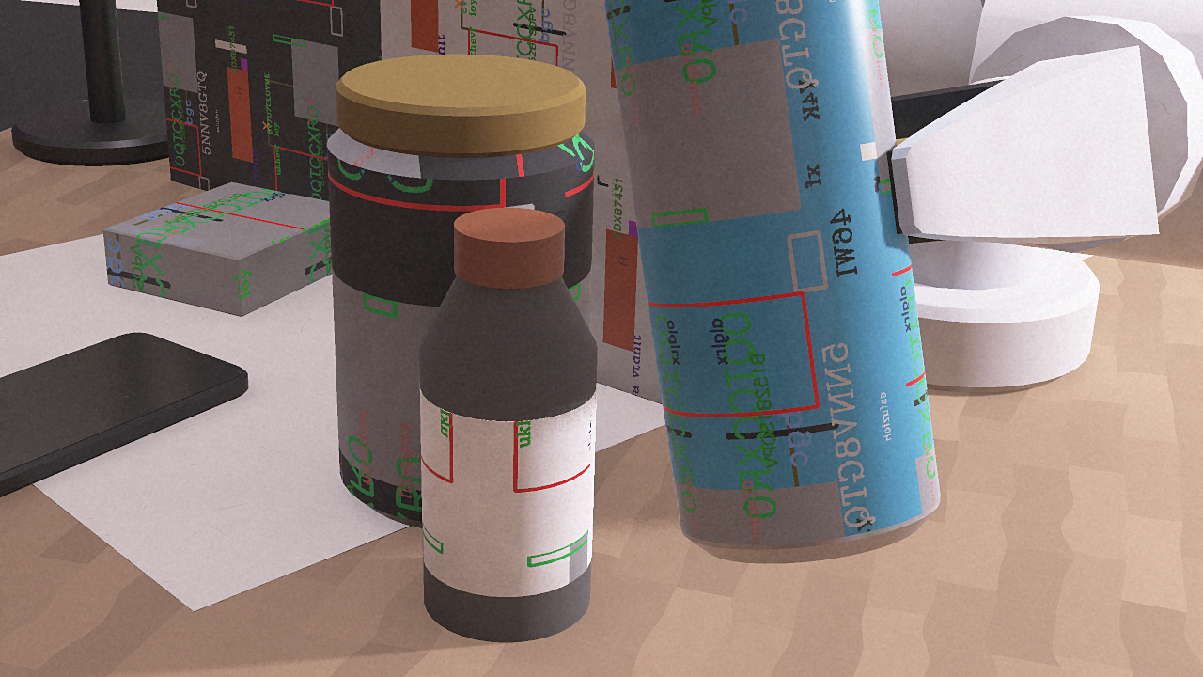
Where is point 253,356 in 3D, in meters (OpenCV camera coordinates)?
(-0.140, 0.007, 0.629)

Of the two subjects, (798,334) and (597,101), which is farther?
(597,101)

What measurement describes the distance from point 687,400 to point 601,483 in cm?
23.6

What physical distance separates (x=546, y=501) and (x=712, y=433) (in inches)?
5.44

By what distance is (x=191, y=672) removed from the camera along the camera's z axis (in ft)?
1.399

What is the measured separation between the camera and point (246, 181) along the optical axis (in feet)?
2.665

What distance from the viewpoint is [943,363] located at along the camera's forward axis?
1.994ft

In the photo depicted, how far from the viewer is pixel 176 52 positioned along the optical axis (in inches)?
32.11

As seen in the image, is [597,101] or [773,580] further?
[597,101]

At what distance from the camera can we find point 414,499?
0.492m

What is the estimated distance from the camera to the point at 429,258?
0.461 meters

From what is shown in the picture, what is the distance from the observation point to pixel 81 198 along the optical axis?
2.682 feet

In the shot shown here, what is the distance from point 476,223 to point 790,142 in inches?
6.03

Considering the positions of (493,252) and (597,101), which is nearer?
(493,252)

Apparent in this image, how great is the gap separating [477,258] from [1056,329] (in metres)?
0.290

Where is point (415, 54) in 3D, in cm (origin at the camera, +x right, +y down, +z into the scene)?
(-7.4, -11.3, 62.3)

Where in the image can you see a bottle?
(507, 435)

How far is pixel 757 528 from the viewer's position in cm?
29.8
